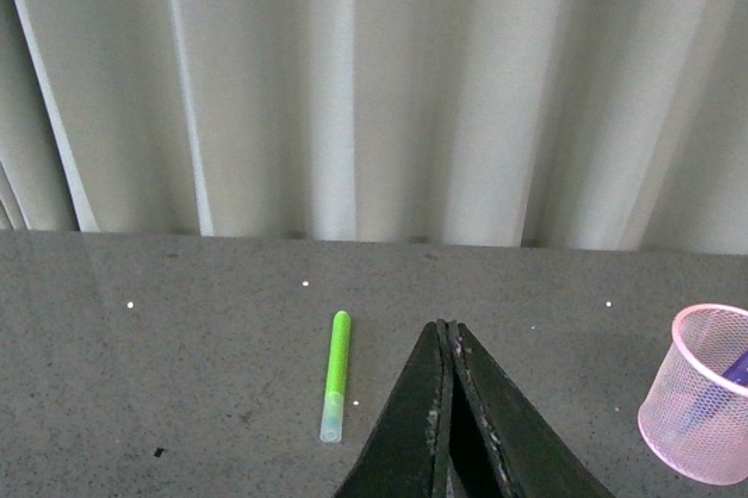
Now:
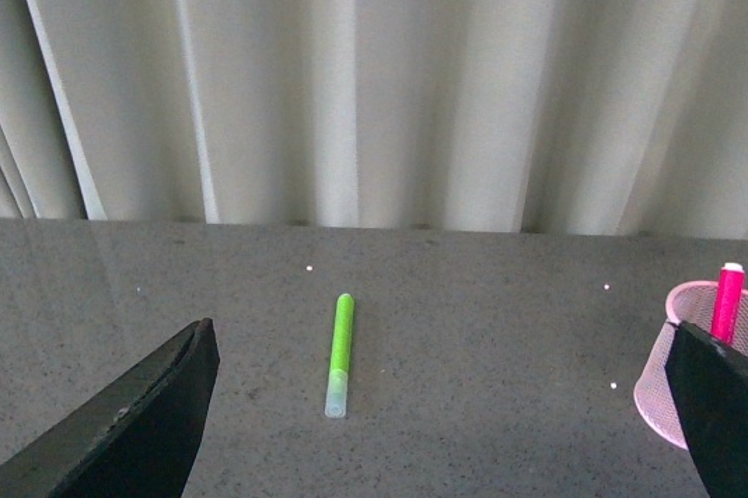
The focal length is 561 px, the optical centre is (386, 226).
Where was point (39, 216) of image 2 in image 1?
[30, 227]
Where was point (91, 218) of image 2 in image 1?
[83, 230]
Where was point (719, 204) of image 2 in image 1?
[722, 219]
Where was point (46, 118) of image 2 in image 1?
[37, 128]
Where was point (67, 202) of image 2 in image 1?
[59, 213]
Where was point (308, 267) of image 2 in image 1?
[304, 283]
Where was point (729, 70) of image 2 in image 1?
[733, 84]
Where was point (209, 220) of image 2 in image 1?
[203, 232]
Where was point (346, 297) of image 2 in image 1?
[343, 314]
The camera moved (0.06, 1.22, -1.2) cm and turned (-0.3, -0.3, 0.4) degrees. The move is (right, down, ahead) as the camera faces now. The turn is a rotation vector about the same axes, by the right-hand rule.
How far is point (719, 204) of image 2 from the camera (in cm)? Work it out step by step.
Same point in image 1: (722, 219)
Lens distortion: small
With the camera's turn undone = (722, 219) rotated by (0.3, 0.3, -0.4) degrees = (726, 214)
Parallax in y = 214 - 204 = 10 px
Pixels from centre = 214 - 226 = -12 px
Depth = (focal length * move down - pixels from centre * move ahead) / parallax = (561 * 1.22 - (-12) * (-1.2)) / 10 = (684.42 - 14.4) / 10 = 670.02 / 10 = 67.0 cm
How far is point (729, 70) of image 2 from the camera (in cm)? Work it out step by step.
Same point in image 1: (733, 84)
Lens distortion: small
With the camera's turn undone = (733, 84) rotated by (0.3, 0.3, -0.4) degrees = (737, 78)
Parallax in x = 737 - 729 = 8 px, too small to triangulate
Depth by eye ≈ 58.7 cm
